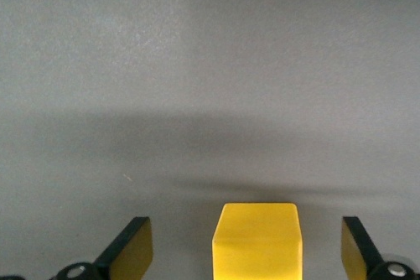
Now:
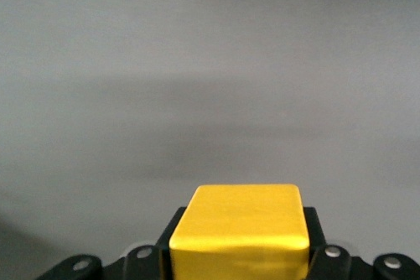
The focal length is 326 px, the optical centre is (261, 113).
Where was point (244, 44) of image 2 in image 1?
[61, 60]
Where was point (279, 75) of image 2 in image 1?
[118, 112]
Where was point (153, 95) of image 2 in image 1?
out of view
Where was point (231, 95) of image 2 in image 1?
[42, 141]
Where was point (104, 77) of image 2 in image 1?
out of view
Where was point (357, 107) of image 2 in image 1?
[243, 166]
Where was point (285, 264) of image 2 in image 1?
moved
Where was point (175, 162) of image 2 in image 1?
out of view
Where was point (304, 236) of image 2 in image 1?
moved
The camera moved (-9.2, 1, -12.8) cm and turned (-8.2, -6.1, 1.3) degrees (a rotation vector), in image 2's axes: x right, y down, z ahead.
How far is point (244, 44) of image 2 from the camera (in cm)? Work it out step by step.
Match in image 1: (61, 60)
Lens distortion: small
Corrected for the turn = (61, 60) rotated by (8.2, 6.1, -1.3) degrees = (99, 19)
Disparity in x = 99 - 244 = -145 px
Pixels from centre = 99 - 261 = -162 px
Depth = (focal length · move right - pixels from centre · move ahead) / disparity = (326 · (-9.2) - (-162) · (-12.8)) / (-145) = (-2999.2 - 2073.6) / (-145) = -5072.8 / (-145) = 35.0 cm
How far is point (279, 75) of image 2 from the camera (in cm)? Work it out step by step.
Match in image 1: (118, 112)
Lens distortion: small
Corrected for the turn = (118, 112) rotated by (8.2, 6.1, -1.3) degrees = (156, 69)
Disparity in x = 156 - 279 = -123 px
Pixels from centre = 156 - 261 = -105 px
Depth = (focal length · move right - pixels from centre · move ahead) / disparity = (326 · (-9.2) - (-105) · (-12.8)) / (-123) = (-2999.2 - 1344) / (-123) = -4343.2 / (-123) = 35.3 cm
